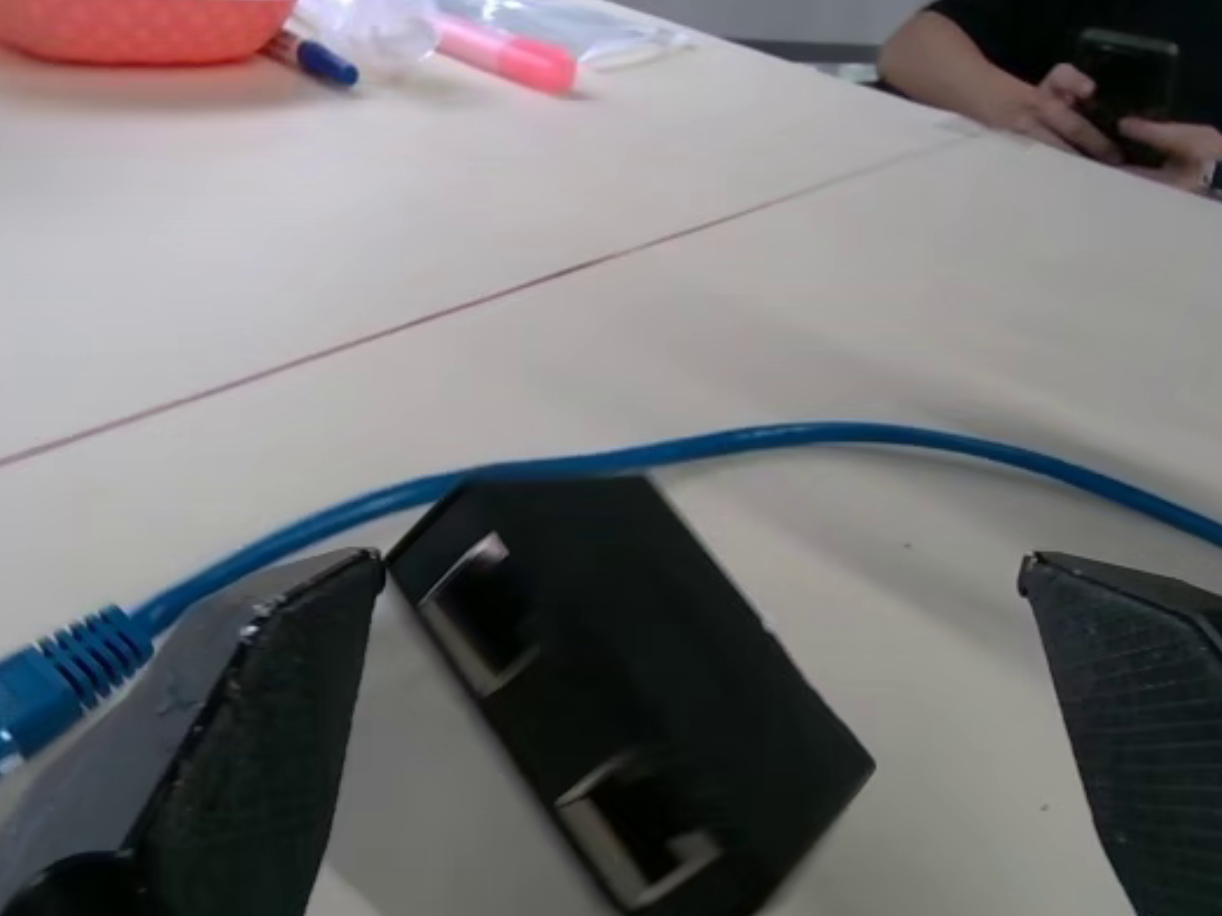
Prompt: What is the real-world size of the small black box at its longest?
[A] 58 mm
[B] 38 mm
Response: [A] 58 mm

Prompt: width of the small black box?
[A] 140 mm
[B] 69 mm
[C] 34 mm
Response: [C] 34 mm

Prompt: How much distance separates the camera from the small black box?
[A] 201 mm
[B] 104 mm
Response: [B] 104 mm

